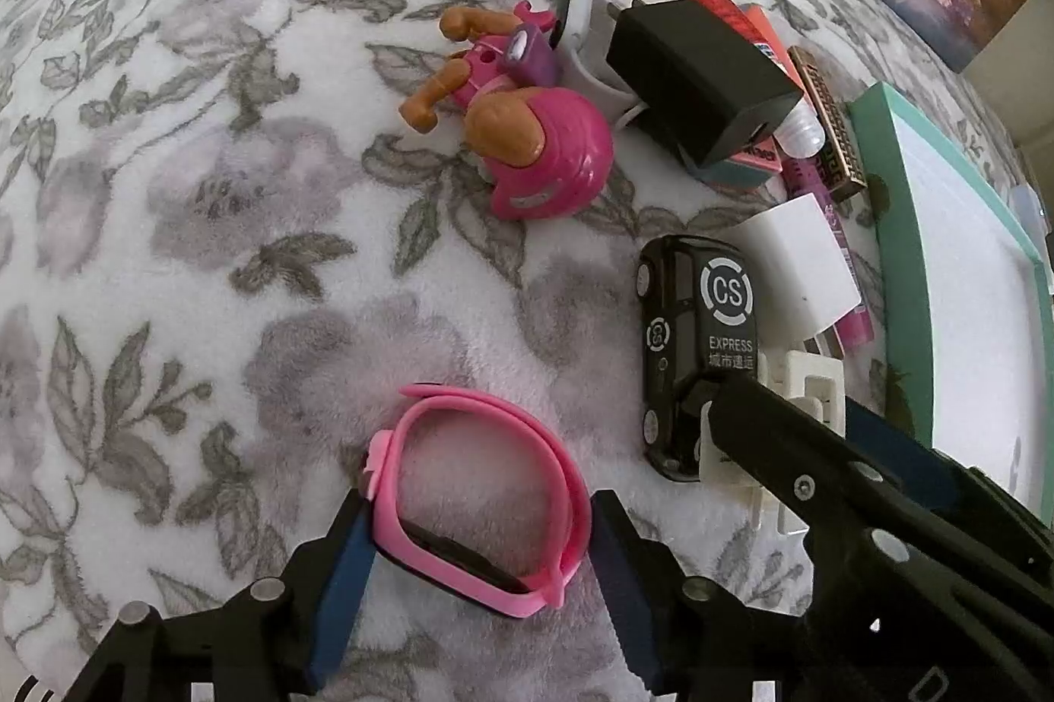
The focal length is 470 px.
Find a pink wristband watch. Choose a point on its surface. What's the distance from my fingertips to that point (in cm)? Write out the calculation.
Where the fingertips would meet: pixel (476, 502), depth ≈ 13.1 cm
Pink wristband watch: pixel (431, 556), depth ≈ 10.5 cm
Ahead = object depth − fingertip depth = 10.5 − 13.1 = -2.6 cm
Right of the fingertips ≈ -1.1 cm
Down from the fingertips ≈ 0.7 cm
Distance = √(ahead² + right² + down²) = √((-2.6)² + (-1.1)² + 0.7²) = 2.9 cm
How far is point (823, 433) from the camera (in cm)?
7.7
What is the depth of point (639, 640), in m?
0.071
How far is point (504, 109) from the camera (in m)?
0.102
